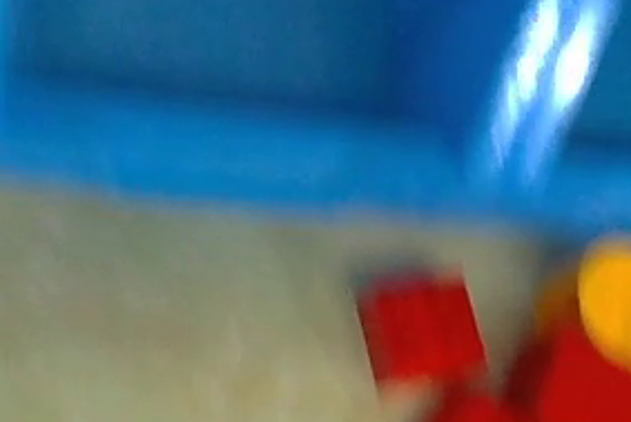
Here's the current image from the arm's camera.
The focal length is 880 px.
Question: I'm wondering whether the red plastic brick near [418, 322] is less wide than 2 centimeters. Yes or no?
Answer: no

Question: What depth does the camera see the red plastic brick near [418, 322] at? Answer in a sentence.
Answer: The red plastic brick near [418, 322] is at a depth of 27.4 centimeters.

